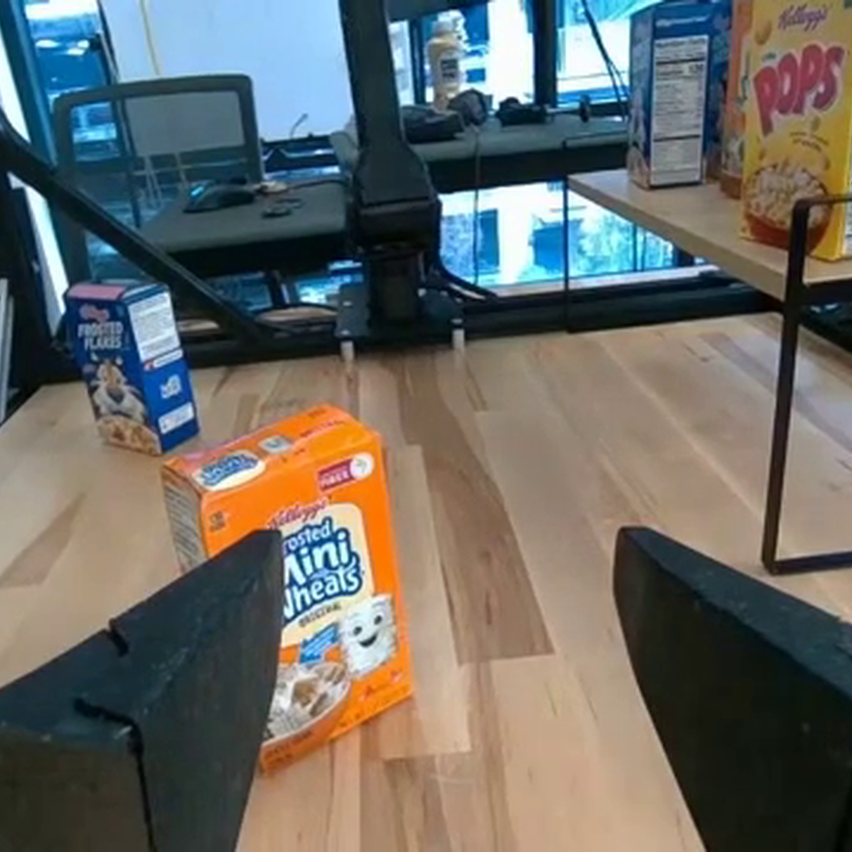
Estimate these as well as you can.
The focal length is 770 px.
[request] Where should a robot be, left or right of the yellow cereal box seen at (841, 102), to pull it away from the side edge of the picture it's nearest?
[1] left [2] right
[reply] [1]
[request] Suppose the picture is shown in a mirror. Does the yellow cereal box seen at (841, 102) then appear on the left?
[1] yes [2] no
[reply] [1]
